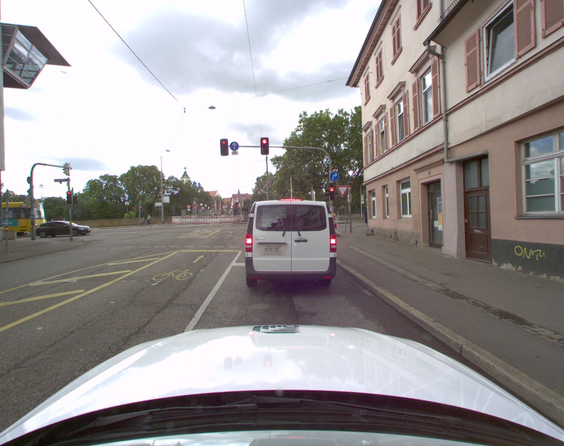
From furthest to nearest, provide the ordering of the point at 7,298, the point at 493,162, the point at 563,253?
the point at 493,162 → the point at 563,253 → the point at 7,298

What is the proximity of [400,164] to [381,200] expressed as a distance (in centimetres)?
325

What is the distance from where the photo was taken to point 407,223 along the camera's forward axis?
13.1m

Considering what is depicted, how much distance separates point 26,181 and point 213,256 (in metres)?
19.2

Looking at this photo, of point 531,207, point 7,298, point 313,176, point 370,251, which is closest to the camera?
point 7,298

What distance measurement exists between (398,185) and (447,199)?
15.1ft

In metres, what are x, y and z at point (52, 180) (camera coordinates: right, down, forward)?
(-14.42, -2.63, 17.22)

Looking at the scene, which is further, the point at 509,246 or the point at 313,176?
the point at 313,176

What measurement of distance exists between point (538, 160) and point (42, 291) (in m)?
11.2

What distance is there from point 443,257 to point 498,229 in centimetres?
197

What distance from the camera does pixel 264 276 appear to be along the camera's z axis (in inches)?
217

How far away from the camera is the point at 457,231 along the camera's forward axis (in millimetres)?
9255

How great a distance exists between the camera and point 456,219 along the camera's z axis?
9.26 m

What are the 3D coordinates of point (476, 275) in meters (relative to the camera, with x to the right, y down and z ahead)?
(4.54, 1.20, 6.86)

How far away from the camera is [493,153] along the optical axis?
7.65 metres

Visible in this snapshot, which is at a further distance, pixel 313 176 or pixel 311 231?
pixel 313 176

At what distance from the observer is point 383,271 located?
7.38 meters

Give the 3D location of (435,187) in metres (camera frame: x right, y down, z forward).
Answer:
(6.13, -1.39, 11.59)

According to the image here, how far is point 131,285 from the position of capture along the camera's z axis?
6.24 metres

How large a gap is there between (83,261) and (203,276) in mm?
5389

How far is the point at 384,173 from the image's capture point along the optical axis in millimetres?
15452

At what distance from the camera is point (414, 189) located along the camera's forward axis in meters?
12.2

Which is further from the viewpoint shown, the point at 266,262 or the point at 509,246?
the point at 509,246
